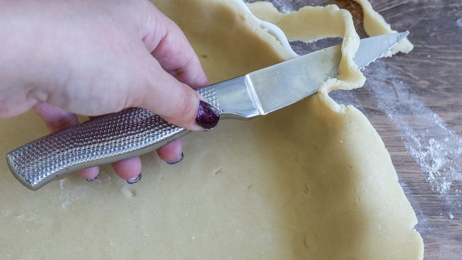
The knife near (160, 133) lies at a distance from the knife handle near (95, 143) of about 3.2 centimeters.
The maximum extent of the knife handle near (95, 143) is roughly 10.8 centimeters.
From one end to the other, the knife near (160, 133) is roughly 21.1 centimeters.
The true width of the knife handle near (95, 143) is 2.2 centimeters.
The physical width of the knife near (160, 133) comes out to 2.2 centimeters.
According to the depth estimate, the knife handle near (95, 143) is 23.7 centimeters from the camera.
